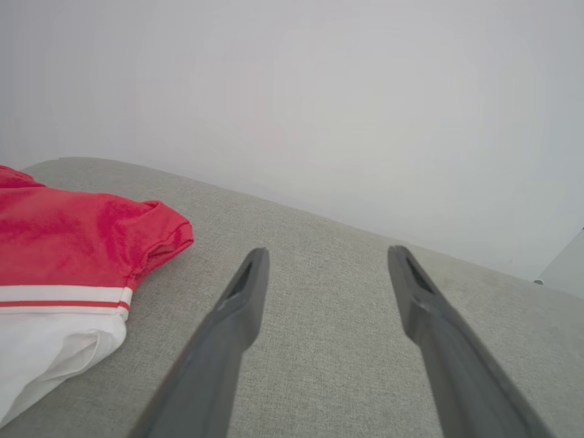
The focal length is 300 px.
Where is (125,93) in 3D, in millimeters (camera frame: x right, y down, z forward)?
(-288, -217, 544)

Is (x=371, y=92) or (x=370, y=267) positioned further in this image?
(x=371, y=92)

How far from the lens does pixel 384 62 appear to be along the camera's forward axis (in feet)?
1.548

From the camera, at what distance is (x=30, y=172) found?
0.405 meters

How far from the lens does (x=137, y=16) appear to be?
47.8 centimetres

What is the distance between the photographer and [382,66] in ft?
1.558

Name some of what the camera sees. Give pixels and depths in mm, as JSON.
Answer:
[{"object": "garment", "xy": [33, 243], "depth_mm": 226}]

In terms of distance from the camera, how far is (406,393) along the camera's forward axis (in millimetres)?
238

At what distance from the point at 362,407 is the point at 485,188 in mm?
528

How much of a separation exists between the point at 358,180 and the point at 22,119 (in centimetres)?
63.9

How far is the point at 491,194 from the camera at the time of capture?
0.574m

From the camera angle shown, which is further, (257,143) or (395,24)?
(257,143)

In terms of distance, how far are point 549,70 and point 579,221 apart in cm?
35.9

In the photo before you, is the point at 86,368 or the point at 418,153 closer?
the point at 86,368

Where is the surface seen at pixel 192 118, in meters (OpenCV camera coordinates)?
(-0.176, -0.180, 0.553)

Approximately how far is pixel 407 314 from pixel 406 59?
0.508 m

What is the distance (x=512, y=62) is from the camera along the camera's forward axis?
44.7cm

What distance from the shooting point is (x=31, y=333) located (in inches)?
7.60
